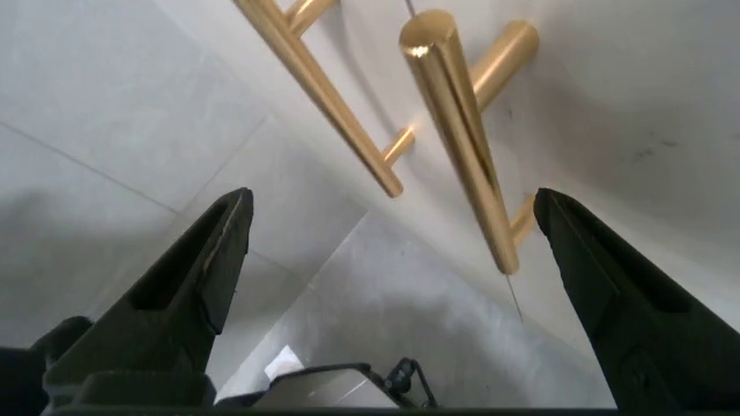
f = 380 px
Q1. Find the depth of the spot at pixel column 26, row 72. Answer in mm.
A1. 382 mm.

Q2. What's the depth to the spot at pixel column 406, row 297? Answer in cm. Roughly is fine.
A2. 82 cm.

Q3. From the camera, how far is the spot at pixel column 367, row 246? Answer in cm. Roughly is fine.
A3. 90 cm.

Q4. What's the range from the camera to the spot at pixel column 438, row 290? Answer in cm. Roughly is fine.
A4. 80 cm.

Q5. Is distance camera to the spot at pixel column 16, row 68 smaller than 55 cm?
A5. Yes.

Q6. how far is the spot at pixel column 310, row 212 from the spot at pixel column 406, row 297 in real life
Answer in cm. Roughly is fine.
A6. 28 cm.

